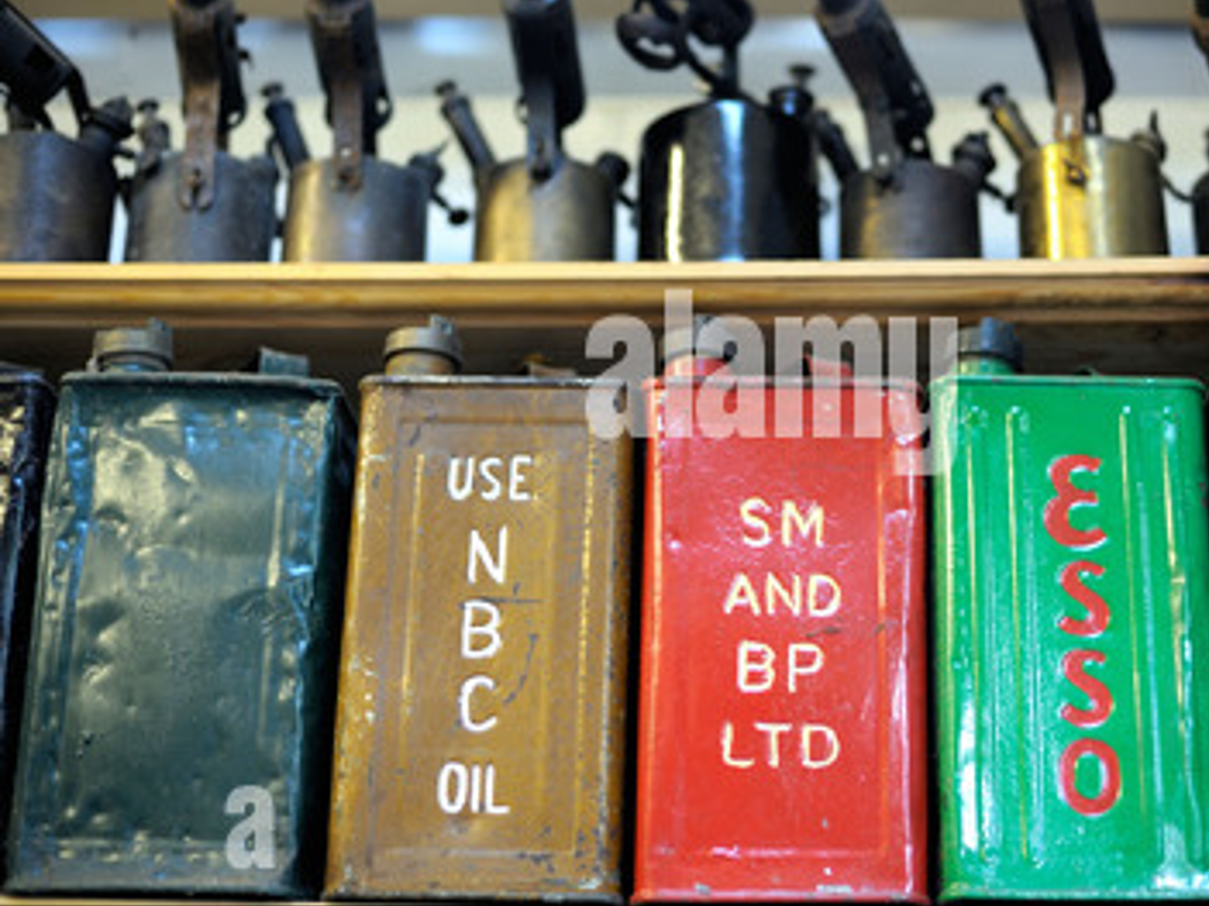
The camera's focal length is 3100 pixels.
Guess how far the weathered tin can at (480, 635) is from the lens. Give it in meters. Around 1.62 meters.
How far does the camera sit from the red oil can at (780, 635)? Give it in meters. Around 1.62 meters.
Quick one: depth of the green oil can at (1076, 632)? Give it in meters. Around 1.61 meters.
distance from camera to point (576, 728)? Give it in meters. Around 1.60 meters.
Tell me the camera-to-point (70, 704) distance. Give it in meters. Around 1.60 meters.
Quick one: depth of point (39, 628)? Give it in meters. Around 1.62 meters.
